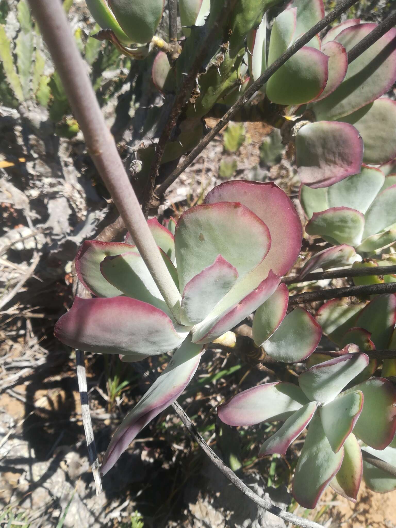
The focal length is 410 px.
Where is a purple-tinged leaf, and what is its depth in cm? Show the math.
Location: (155, 400)
Edge pixels: (101, 472), (198, 346)
Size in the image = √((198 − 101)² + (472 − 346)²) = 159 px
Physical size ≈ 9.1 cm
Depth = focal length × physical size ÷ size in the image = 410 × 9.1 ÷ 159 = 23.5 cm
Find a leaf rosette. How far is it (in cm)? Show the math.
Location: (207, 284)
Edge pixels: (103, 461), (285, 195)
Size in the image = √((285 − 103)² + (461 − 195)²) = 322 px
Physical size ≈ 18.9 cm
Depth = focal length × physical size ÷ size in the image = 410 × 18.9 ÷ 322 = 24.1 cm
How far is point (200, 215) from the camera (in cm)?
22.7
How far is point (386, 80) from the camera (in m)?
0.32
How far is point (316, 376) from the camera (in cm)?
26.8
